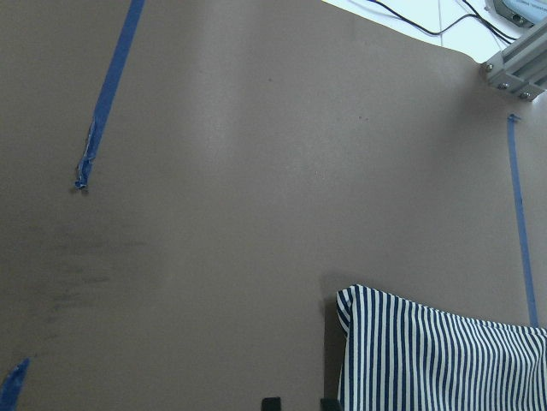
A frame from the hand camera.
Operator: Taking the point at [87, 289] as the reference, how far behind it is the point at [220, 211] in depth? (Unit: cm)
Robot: It's 4.6 centimetres farther away.
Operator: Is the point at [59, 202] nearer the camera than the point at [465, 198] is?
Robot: yes
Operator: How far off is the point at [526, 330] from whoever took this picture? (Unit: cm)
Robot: Estimated at 35.9 centimetres.
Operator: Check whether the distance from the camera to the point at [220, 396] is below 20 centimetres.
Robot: no
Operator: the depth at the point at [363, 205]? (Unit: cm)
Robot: About 34.0 centimetres from the camera.
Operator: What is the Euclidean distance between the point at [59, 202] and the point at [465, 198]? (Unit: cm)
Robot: About 34.6 centimetres.
